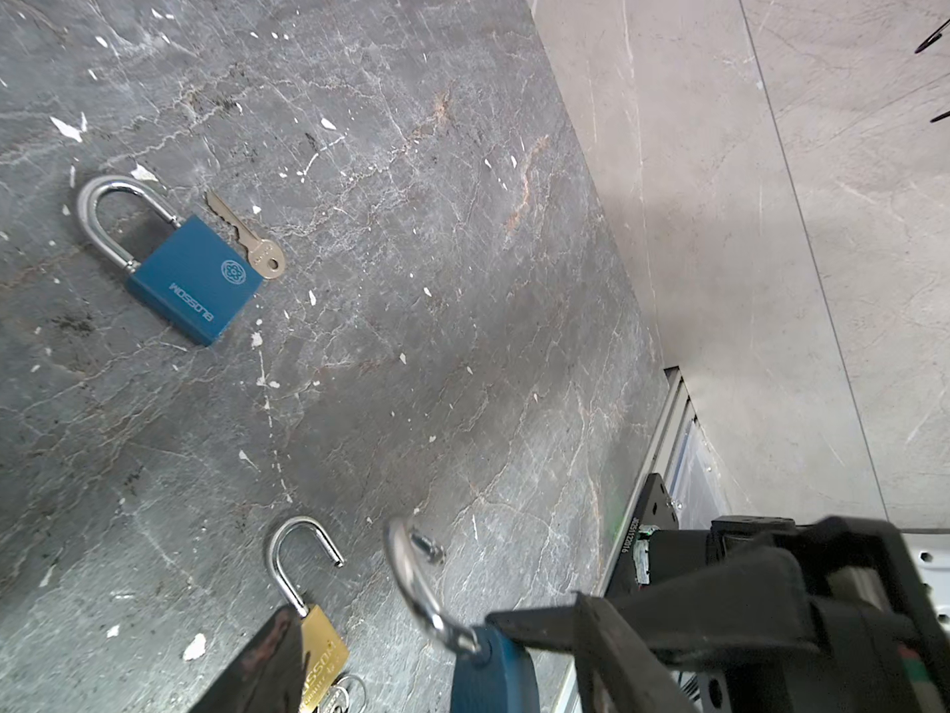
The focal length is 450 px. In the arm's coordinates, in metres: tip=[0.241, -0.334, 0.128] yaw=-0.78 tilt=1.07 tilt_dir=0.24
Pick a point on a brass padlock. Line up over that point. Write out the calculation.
Brass padlock: pixel (326, 653)
Spot straight below the gripper: (231, 609)
Offset right in the picture: about 0.038 m
Offset up in the picture: about -0.017 m
Picture right, in the arm's axes = (cos(yaw), sin(yaw)) = (cos(-0.78), sin(-0.78)) = (0.711, -0.703)
Picture up, in the arm's axes = (-sin(yaw), cos(yaw)) = (0.703, 0.711)
Move = offset right * picture right + offset up * picture up = 0.038 * (0.711, -0.703) + (-0.017) * (0.703, 0.711) = (0.015, -0.039) m
Target = tip + move = (0.241, -0.334) + (0.015, -0.039) = (0.256, -0.373) m
Length of the move = sqrt(0.015^2 + (-0.039)^2) = 0.042 m
Already lined up (within 0.02 m)? 0.042 >= 0.02, so no
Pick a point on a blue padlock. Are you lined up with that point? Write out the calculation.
Blue padlock: pixel (193, 281)
Spot straight below the gripper: (231, 609)
Offset right in the picture: about -0.040 m
Offset up in the picture: about 0.108 m
Picture right, in the arm's axes = (cos(yaw), sin(yaw)) = (cos(-0.78), sin(-0.78)) = (0.711, -0.703)
Picture up, in the arm's axes = (-sin(yaw), cos(yaw)) = (0.703, 0.711)
Move = offset right * picture right + offset up * picture up = -0.040 * (0.711, -0.703) + 0.108 * (0.703, 0.711) = (0.047, 0.105) m
Target = tip + move = (0.241, -0.334) + (0.047, 0.105) = (0.288, -0.229) m
Length of the move = sqrt(0.047^2 + 0.105^2) = 0.115 m
Lined up (within 0.02 m)? 0.115 >= 0.02, so no
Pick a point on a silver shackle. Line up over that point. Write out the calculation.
Silver shackle: pixel (105, 184)
Spot straight below the gripper: (231, 609)
Offset right in the picture: about -0.073 m
Offset up in the picture: about 0.132 m
Picture right, in the arm's axes = (cos(yaw), sin(yaw)) = (cos(-0.78), sin(-0.78)) = (0.711, -0.703)
Picture up, in the arm's axes = (-sin(yaw), cos(yaw)) = (0.703, 0.711)
Move = offset right * picture right + offset up * picture up = -0.073 * (0.711, -0.703) + 0.132 * (0.703, 0.711) = (0.041, 0.145) m
Target = tip + move = (0.241, -0.334) + (0.041, 0.145) = (0.282, -0.189) m
Length of the move = sqrt(0.041^2 + 0.145^2) = 0.151 m
Already lined up (within 0.02 m)? 0.151 >= 0.02, so no
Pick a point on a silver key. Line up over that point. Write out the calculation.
Silver key: pixel (265, 251)
Spot straight below the gripper: (231, 609)
Offset right in the picture: about -0.011 m (measured in the arm's xy plane; from this camera angle, the point appears right of the landing spot)
Offset up in the picture: about 0.142 m
Picture right, in the arm's axes = (cos(yaw), sin(yaw)) = (cos(-0.78), sin(-0.78)) = (0.711, -0.703)
Picture up, in the arm's axes = (-sin(yaw), cos(yaw)) = (0.703, 0.711)
Move = offset right * picture right + offset up * picture up = -0.011 * (0.711, -0.703) + 0.142 * (0.703, 0.711) = (0.092, 0.109) m
Target = tip + move = (0.241, -0.334) + (0.092, 0.109) = (0.333, -0.225) m
Length of the move = sqrt(0.092^2 + 0.109^2) = 0.143 m
Already lined up (within 0.02 m)? 0.143 >= 0.02, so no
